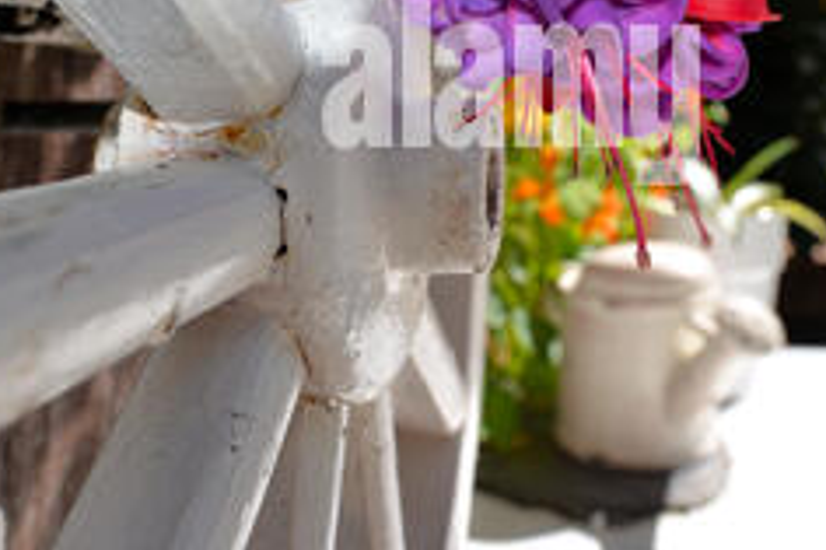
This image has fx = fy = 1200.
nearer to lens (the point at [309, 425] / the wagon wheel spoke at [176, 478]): the wagon wheel spoke at [176, 478]
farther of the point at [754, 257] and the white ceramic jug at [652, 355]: the point at [754, 257]
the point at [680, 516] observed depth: 28 inches
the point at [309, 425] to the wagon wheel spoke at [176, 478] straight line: 3 inches
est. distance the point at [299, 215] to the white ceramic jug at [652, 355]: 20 inches
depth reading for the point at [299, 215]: 11 inches
